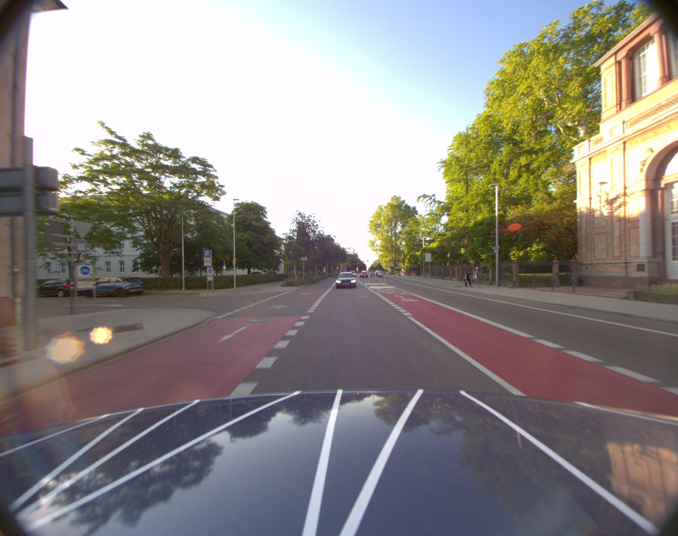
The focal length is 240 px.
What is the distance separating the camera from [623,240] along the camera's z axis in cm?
1510

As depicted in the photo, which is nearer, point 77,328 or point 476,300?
point 77,328

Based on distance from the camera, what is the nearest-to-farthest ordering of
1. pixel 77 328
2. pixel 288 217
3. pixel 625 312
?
pixel 77 328, pixel 625 312, pixel 288 217

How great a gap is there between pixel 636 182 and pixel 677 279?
5.79 m

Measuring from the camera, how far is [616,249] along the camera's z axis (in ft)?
50.8

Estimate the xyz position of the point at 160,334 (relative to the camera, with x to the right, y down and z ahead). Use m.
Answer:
(-5.10, 1.81, 6.77)

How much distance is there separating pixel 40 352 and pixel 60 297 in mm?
21321

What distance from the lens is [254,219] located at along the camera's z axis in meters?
38.5

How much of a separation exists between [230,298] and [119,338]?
986cm

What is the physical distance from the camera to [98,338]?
6.70m

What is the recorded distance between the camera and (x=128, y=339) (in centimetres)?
645

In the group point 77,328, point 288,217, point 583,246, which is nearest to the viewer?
point 77,328

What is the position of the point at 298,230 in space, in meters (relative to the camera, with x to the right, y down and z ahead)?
(-5.78, -5.62, 33.24)

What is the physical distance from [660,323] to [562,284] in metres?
12.7

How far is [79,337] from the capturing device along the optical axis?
270 inches

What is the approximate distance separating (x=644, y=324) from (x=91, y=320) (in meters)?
19.1

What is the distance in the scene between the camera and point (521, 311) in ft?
32.2

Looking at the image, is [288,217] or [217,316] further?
[288,217]

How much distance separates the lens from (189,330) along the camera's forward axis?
7044 millimetres

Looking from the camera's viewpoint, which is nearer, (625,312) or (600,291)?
(625,312)

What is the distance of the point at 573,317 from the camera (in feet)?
27.7

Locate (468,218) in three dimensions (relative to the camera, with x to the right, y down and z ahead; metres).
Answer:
(14.80, -6.01, 27.45)

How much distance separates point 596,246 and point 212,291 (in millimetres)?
28934
